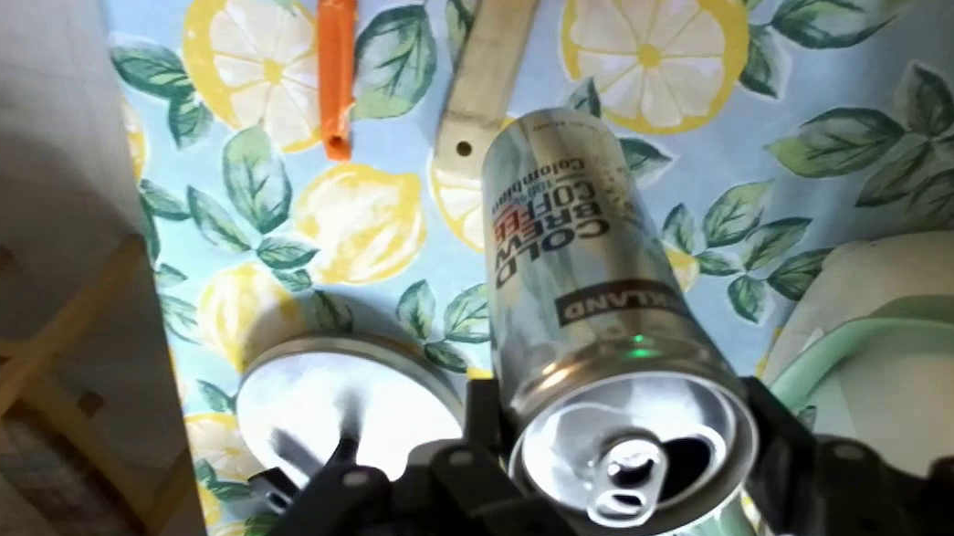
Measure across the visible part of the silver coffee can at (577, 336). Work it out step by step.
Real span ≈ 4.6 cm
Opposite edges: (495, 378), (679, 285)
Span in the image = √((679 − 495)² + (378 − 285)²) = 206 px
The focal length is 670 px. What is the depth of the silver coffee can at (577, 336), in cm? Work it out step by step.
Depth = focal length × real span / span in the image = 670 × 4.6 / 206 = 15.0 cm
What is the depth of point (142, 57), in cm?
31.5
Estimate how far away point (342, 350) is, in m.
0.393
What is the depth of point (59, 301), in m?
1.474
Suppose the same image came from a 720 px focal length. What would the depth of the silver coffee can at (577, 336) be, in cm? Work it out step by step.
Depth = focal length × real span / span in the image = 720 × 4.6 / 206 = 16.1 cm
